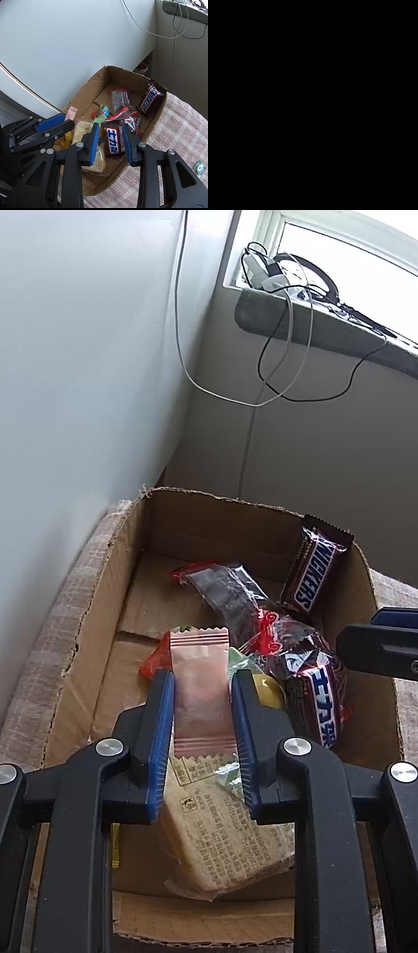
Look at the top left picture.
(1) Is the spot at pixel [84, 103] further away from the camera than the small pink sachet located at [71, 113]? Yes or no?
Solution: yes
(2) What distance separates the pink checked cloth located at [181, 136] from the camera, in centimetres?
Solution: around 16.1cm
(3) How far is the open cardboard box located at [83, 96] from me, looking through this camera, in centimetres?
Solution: around 23.8cm
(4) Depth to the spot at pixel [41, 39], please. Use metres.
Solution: around 0.135m
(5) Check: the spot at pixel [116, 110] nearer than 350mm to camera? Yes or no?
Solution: yes
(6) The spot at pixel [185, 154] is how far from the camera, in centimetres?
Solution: around 13.9cm
